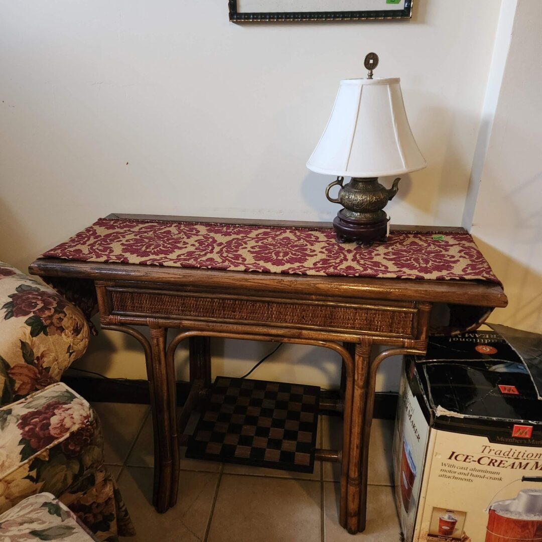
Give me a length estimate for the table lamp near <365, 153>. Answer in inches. 17.7 in
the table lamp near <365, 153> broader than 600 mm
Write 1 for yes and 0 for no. 0
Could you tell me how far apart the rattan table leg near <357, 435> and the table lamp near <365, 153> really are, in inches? 27.8 in
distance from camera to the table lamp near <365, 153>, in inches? 67.5 in
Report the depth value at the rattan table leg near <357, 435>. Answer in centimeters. 185.7 cm
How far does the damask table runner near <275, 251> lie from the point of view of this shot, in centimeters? 183.8 cm
